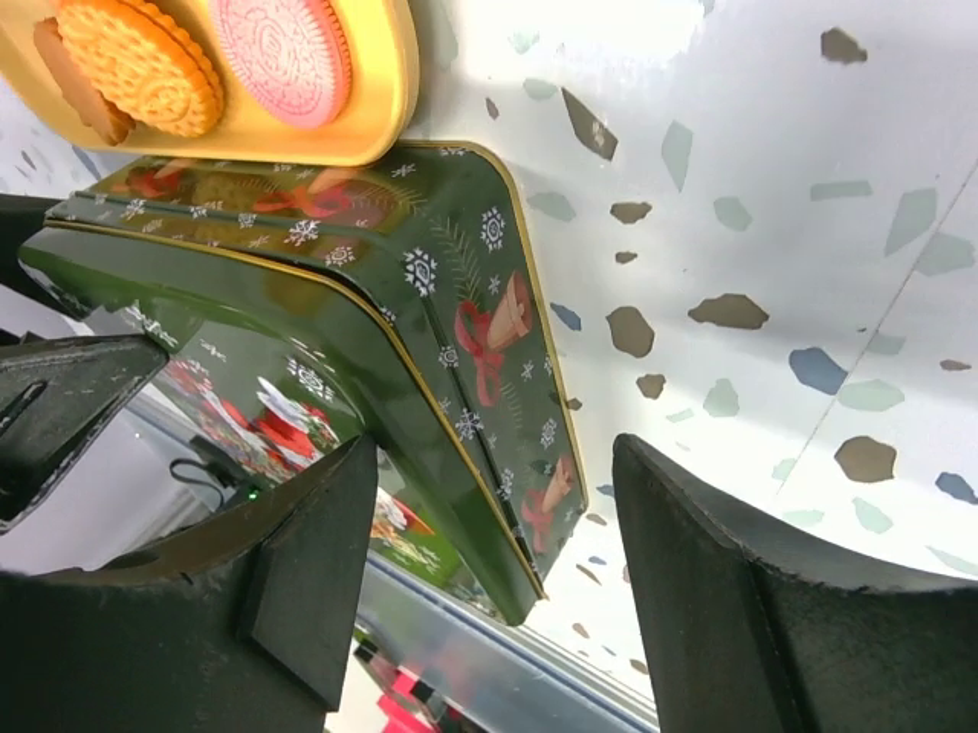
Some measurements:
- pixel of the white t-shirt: can't see any white t-shirt
- the tray near (367, 107) from gripper fingertips: 0.10 m
